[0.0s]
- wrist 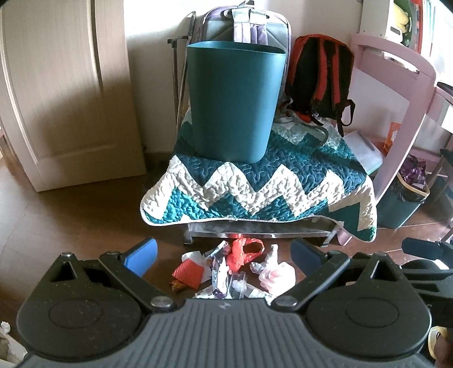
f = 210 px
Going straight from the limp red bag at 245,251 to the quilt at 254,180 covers 35.6 cm.
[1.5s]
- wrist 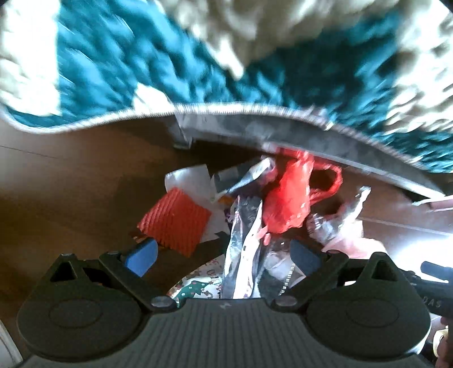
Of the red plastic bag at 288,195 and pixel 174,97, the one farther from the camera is the red plastic bag at 288,195.
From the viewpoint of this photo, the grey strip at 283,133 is 25.6 cm away.
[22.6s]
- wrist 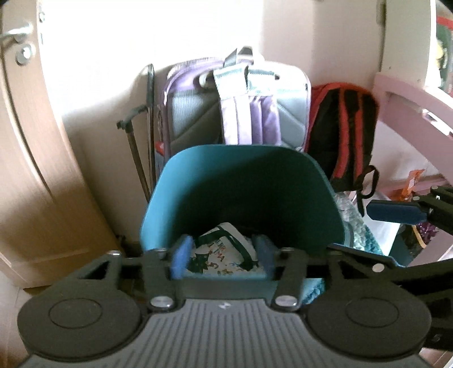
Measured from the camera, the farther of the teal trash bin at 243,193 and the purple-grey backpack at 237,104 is the teal trash bin.
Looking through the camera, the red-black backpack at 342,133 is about 51.0 cm away.
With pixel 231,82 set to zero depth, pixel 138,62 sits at 11.8 cm.
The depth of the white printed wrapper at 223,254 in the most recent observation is 38.6 cm.
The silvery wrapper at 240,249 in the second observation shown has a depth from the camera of 24.5 cm.
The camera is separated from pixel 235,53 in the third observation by 29.2 cm.
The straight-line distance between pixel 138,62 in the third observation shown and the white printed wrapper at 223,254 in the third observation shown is 49.3 cm.
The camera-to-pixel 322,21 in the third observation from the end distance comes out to 58.3 cm.
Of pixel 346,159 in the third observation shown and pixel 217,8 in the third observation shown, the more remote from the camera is pixel 346,159 in the third observation shown.
